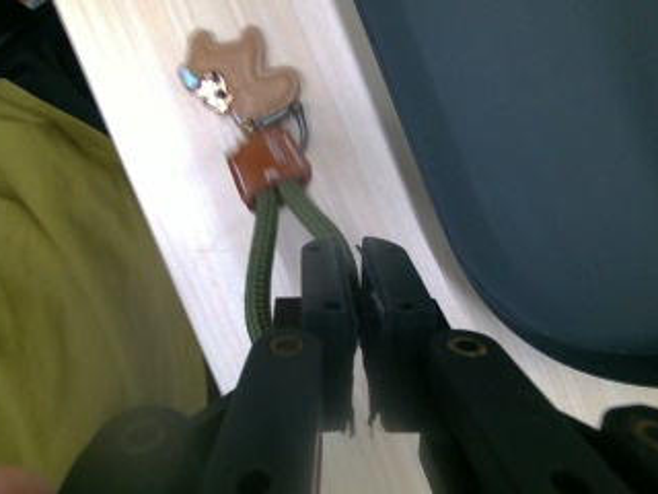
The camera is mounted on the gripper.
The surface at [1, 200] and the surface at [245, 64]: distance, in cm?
about 18cm
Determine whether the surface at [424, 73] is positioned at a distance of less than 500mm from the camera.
yes
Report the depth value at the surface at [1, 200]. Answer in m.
about 0.26m
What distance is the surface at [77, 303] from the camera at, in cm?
about 26cm
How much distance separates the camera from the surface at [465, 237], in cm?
about 19cm
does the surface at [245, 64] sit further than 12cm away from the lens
yes
